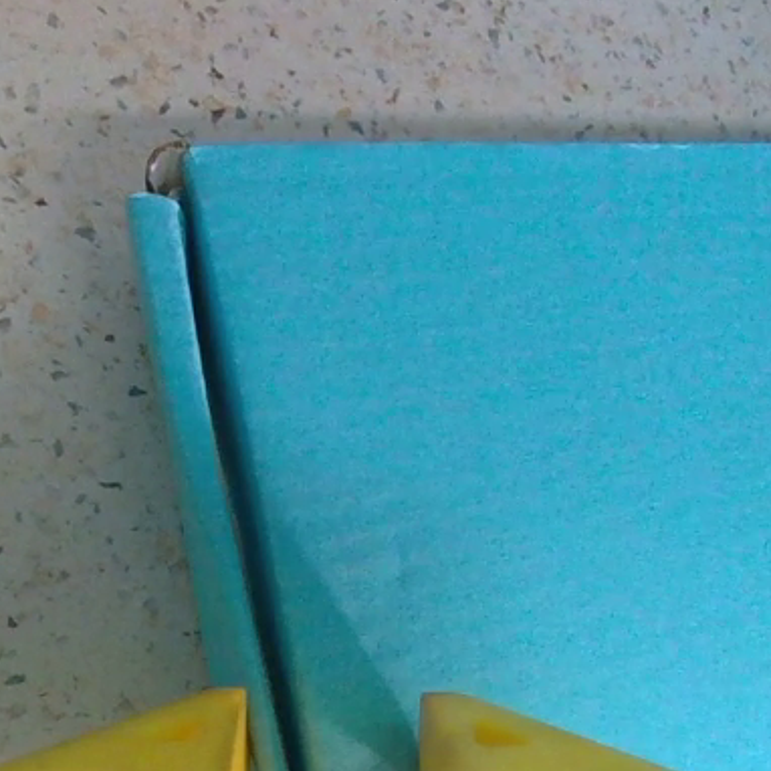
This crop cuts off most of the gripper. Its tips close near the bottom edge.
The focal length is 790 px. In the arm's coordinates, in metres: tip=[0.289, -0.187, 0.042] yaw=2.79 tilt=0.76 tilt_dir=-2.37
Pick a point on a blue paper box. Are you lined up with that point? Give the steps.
Blue paper box: pixel (586, 471)
Going straight down, the gripper lands at: (319, 729)
Gap right in the picture ≈ 0.044 m
Gap up in the picture ≈ 0.035 m
Picture right, in the arm's axes = (cos(yaw), sin(yaw)) = (cos(2.79), sin(2.79)) = (-0.939, 0.344)
Picture up, in the arm's axes = (-sin(yaw), cos(yaw)) = (-0.344, -0.939)
Move = gap right × picture right + gap up × picture up = 0.044 × (-0.939, 0.344) + 0.035 × (-0.344, -0.939) = (-0.053, -0.018) m
Target = tip + move = (0.289, -0.187) + (-0.053, -0.018) = (0.236, -0.205) m
Distance to move = √((-0.053)² + (-0.018)²) = 0.056 m
Lined up (within 0.02 m)? 0.056 ≥ 0.02, so no
